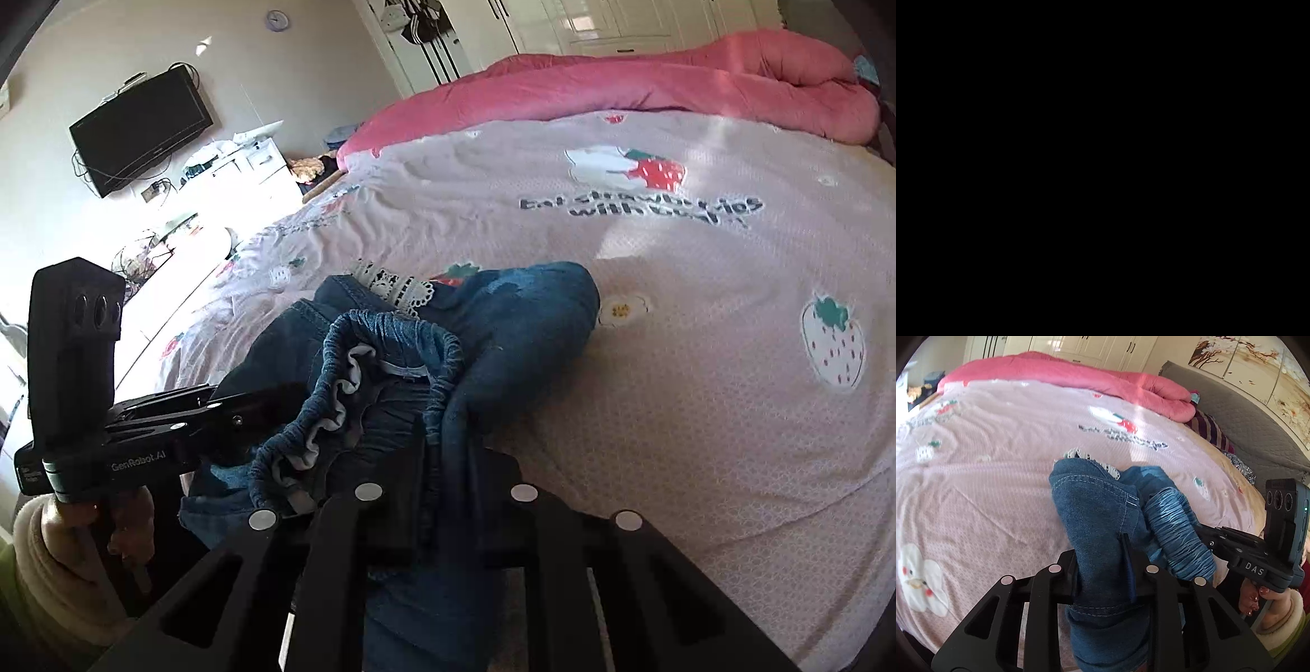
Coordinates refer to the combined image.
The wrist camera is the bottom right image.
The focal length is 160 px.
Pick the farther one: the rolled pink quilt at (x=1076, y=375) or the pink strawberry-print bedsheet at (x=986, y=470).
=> rolled pink quilt
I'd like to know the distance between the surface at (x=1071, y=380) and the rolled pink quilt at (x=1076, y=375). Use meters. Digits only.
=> 0.039
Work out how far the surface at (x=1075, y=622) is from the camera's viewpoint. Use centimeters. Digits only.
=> 7.4
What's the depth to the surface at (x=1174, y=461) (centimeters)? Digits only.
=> 37.4
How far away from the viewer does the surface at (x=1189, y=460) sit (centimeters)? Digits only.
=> 41.4
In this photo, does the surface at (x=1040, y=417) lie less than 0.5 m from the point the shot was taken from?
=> Yes
